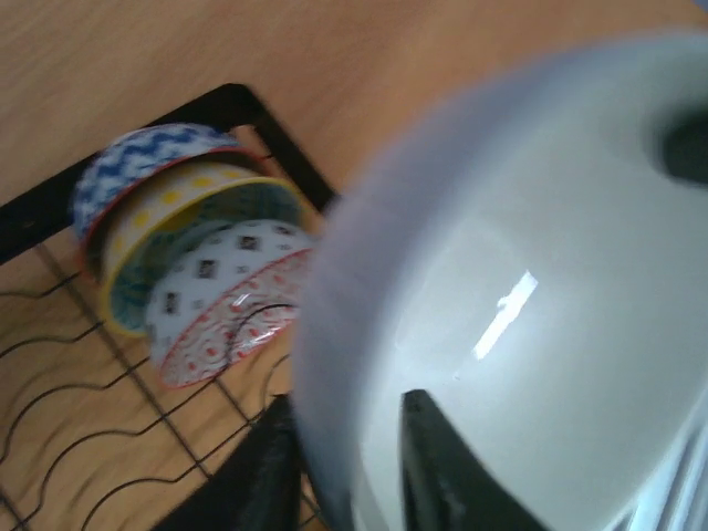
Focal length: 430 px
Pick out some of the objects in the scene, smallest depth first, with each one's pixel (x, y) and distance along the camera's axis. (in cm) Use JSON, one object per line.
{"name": "yellow patterned bowl", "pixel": [173, 211], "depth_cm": 19.5}
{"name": "blue white patterned bowl", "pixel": [136, 156], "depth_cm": 20.1}
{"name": "black wire dish rack", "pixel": [89, 441], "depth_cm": 27.3}

